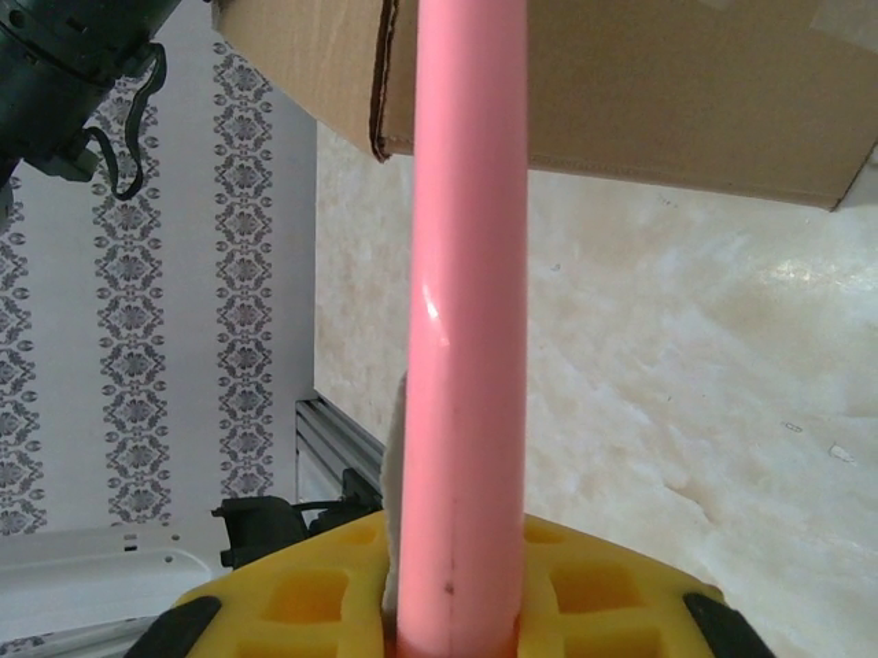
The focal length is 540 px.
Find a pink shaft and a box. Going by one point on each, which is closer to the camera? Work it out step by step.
Pink shaft: at (461, 561), depth: about 5.6 cm
Box: at (738, 96), depth: about 13.9 cm
Depths: 5.6 < 13.9
Answer: pink shaft
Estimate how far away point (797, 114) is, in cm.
14.9
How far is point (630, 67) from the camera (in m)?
0.123
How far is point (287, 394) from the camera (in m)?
0.762
